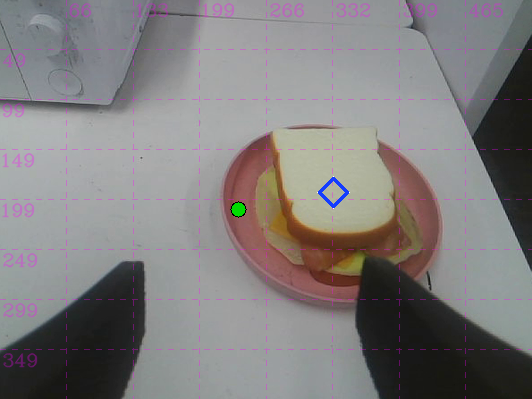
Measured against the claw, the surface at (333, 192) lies right.
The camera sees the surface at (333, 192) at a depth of 15.1 inches.
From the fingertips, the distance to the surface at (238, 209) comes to 12.2 inches.
